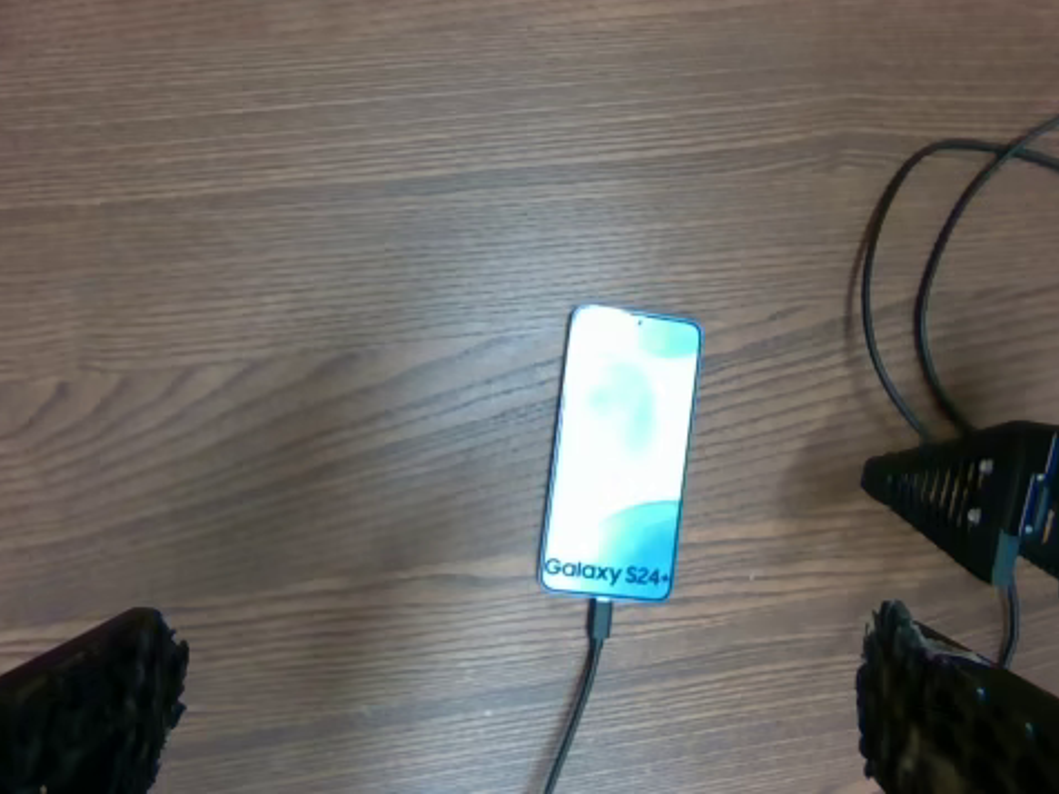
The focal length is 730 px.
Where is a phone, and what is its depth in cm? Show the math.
Position in the image: (632, 350)
Opposite edges: (603, 598), (638, 315)
Apparent size = √((638 − 603)² + (598 − 315)²) = 285 px
True size ≈ 15.7 cm
Depth = focal length × true size / apparent size = 730 × 15.7 / 285 = 40.2 cm
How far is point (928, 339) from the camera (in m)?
0.439
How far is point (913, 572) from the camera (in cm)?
43.4
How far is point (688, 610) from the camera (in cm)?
41.2
